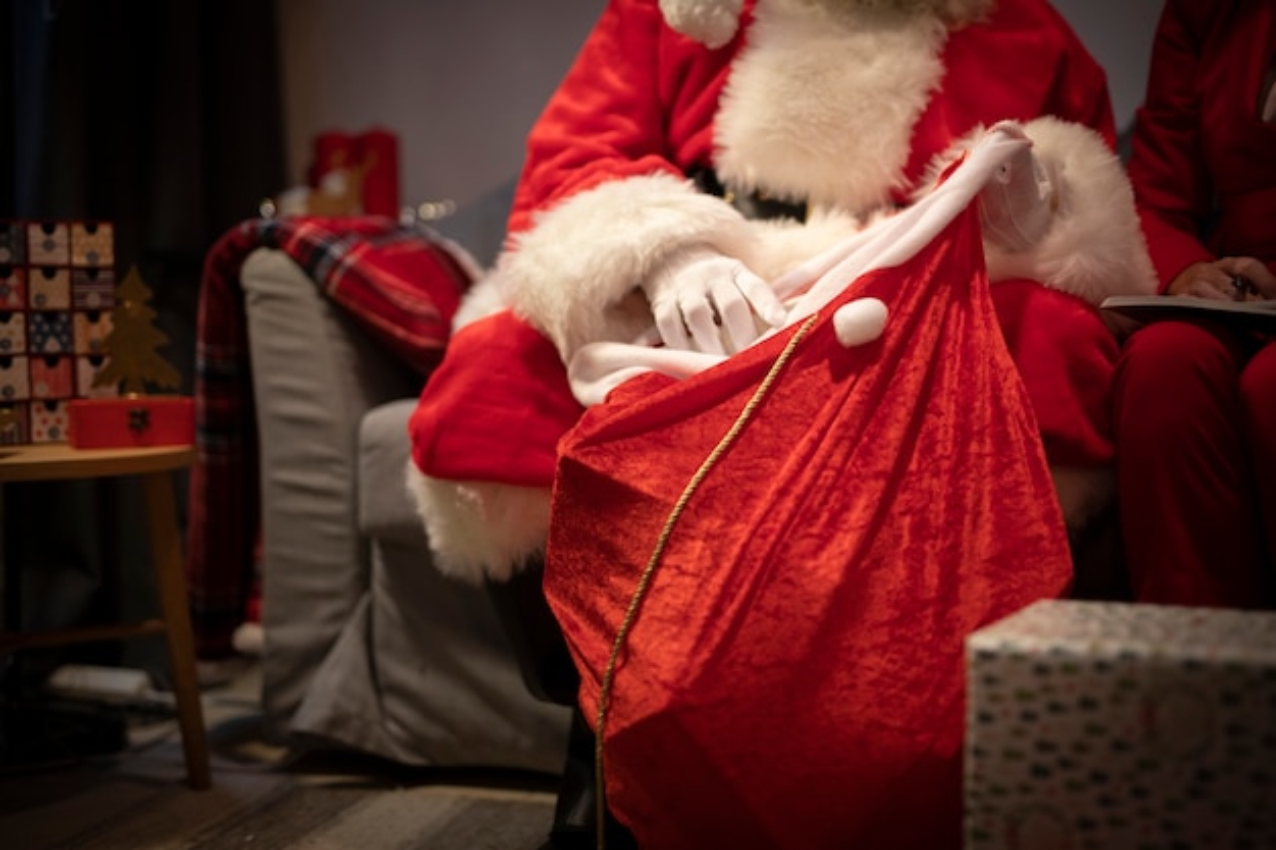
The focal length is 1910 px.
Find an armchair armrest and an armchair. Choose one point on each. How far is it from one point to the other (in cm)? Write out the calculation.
Armchair armrest: at (310, 465), depth ≈ 265.0 cm
Armchair: at (365, 559), depth ≈ 265.4 cm
Difference across the image ≈ 15.1 cm
Depth difference = 265.4 - 265.0 = 0.4 cm
Total distance = sqrt(difference across the image^2 + depth difference^2) = sqrt(15.1^2 + 0.4^2) = 15.1 cm
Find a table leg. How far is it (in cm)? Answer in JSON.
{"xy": [176, 620], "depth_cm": 251.9}
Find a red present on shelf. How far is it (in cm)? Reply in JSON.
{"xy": [131, 420], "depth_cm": 249.5}
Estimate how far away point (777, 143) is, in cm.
229.9
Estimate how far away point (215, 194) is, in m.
3.470
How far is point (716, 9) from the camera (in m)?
2.335
